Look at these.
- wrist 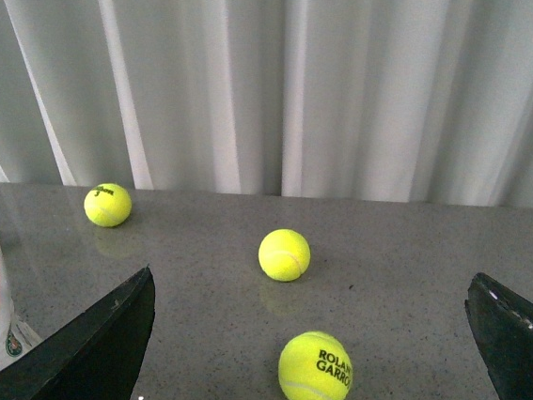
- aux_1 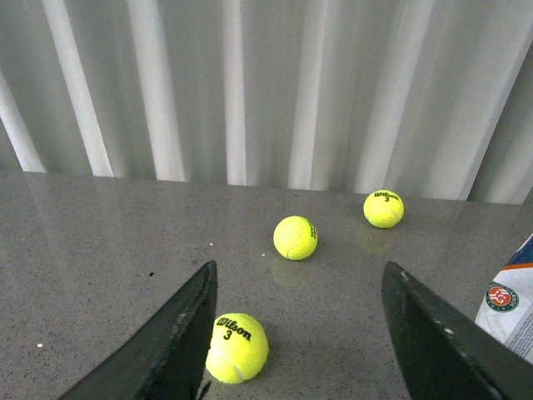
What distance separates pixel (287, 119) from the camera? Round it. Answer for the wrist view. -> Approximately 62 cm
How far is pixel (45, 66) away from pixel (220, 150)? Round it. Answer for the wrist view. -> Approximately 31 cm
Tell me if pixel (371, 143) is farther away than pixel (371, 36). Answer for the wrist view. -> Yes
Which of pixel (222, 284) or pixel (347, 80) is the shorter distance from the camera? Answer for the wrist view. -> Pixel (222, 284)
